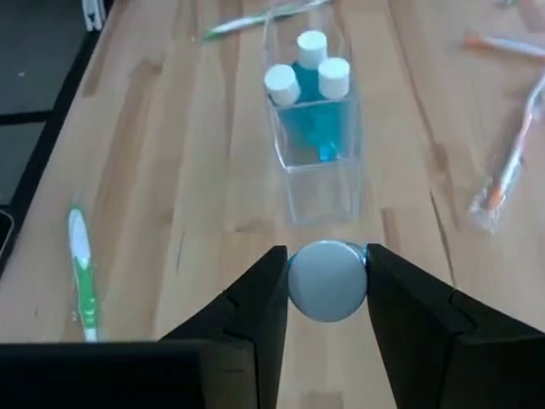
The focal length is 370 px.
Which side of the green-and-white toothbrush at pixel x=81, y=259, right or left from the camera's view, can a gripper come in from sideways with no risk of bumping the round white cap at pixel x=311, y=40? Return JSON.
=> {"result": "left"}
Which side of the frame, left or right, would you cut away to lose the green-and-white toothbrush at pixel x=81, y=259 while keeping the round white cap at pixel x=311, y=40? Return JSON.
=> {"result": "left"}
